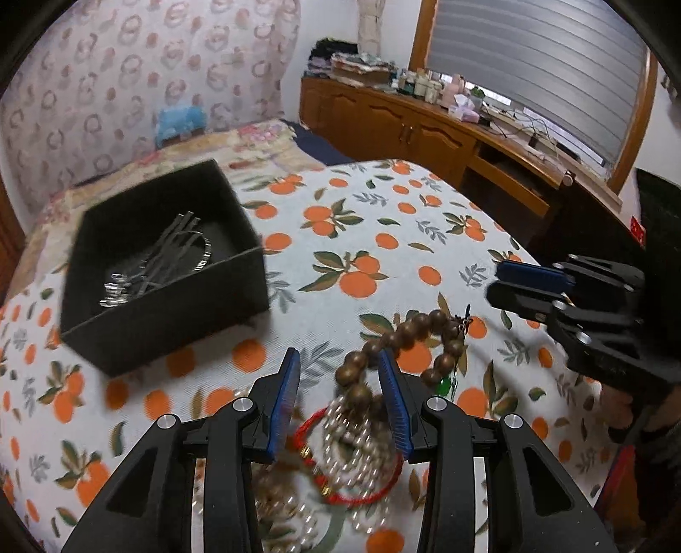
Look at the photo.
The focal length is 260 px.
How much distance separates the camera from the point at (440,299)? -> ~194 millimeters
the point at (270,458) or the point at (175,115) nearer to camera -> the point at (270,458)
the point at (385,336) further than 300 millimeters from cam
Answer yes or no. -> no
